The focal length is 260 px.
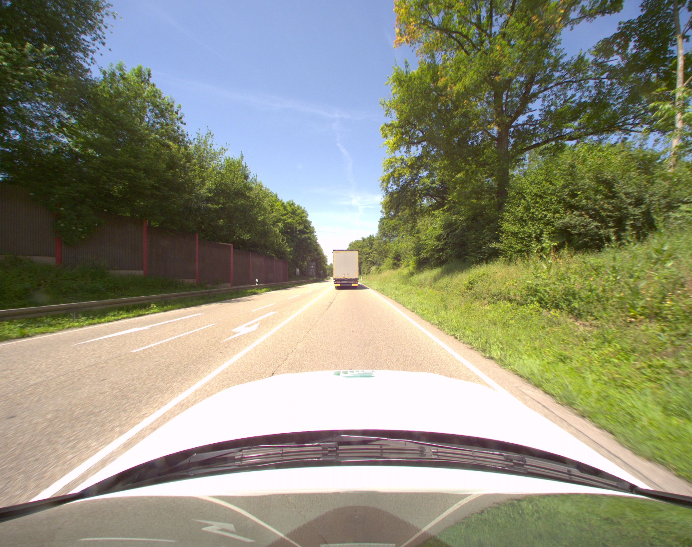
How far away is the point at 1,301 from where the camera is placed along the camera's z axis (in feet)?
28.8

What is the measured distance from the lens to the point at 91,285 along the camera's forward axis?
11940mm

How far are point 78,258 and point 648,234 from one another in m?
21.8

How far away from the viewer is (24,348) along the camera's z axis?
5.89m

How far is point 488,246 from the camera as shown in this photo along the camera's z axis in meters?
13.4

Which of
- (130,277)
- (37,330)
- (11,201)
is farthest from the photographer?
(130,277)

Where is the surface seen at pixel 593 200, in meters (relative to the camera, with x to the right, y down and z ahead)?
(7.11, -2.05, 7.60)

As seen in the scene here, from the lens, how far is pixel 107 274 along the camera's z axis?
13223 millimetres

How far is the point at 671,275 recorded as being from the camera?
13.4ft

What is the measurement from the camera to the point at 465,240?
53.9ft

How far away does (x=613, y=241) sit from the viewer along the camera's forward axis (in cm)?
698

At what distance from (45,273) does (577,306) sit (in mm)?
18454

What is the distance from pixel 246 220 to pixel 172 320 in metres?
20.5

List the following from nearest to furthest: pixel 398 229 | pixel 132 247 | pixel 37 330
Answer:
pixel 37 330
pixel 132 247
pixel 398 229

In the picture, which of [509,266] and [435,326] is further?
[509,266]

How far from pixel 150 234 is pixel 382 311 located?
15.7 m

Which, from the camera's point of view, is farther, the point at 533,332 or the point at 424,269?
the point at 424,269

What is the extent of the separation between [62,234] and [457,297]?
60.9ft

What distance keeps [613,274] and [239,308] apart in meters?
13.3

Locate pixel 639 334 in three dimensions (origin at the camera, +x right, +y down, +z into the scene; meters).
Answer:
(4.65, 0.99, 4.17)

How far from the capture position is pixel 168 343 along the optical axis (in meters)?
6.10

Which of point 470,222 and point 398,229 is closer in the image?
point 470,222

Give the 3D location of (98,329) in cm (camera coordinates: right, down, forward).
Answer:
(-772, 175, 792)
